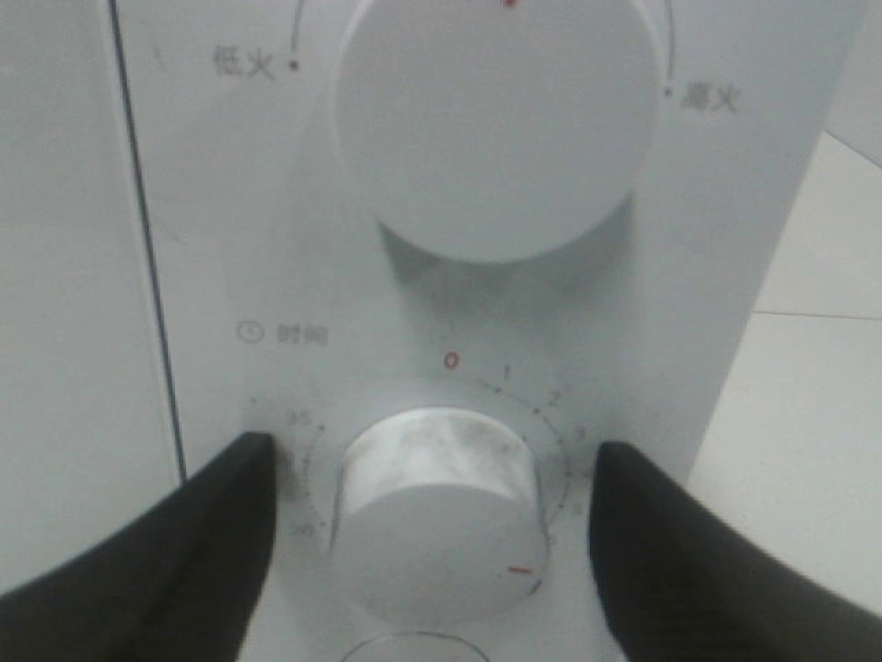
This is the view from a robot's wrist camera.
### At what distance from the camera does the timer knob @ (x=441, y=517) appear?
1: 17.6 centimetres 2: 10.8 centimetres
2: 10.8 centimetres

